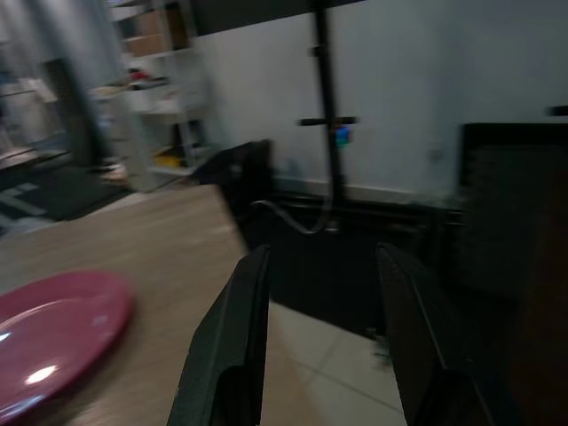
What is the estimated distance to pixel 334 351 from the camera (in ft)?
3.43

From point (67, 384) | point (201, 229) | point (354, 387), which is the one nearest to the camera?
point (67, 384)

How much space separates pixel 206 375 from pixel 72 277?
1.385 ft

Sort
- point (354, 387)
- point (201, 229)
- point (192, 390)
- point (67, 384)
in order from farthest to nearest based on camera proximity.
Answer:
point (354, 387), point (201, 229), point (67, 384), point (192, 390)

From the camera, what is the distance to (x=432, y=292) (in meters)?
0.08

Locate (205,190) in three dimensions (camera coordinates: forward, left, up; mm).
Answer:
(676, 149, 28)

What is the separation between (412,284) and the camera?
8.0cm

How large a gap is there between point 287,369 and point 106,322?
0.631ft

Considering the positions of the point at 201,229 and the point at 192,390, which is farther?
the point at 201,229

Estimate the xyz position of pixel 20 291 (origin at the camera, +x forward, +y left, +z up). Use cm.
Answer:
(40.8, 30.0, -9.8)

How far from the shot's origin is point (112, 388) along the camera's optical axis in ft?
0.97

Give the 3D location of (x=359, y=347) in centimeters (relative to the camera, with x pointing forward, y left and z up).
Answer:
(104.4, -21.6, -41.2)

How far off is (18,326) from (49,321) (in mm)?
31

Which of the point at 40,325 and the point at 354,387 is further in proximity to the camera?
the point at 354,387

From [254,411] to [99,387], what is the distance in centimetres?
29.5

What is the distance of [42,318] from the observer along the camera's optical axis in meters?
0.39

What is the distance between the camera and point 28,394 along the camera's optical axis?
29.5 centimetres

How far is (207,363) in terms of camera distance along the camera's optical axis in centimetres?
6.7

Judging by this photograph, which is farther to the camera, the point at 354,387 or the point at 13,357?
the point at 354,387

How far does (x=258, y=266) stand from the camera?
0.09 m

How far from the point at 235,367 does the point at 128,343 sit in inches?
12.81

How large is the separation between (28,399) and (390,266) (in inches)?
13.05

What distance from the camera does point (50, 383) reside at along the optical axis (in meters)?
0.30
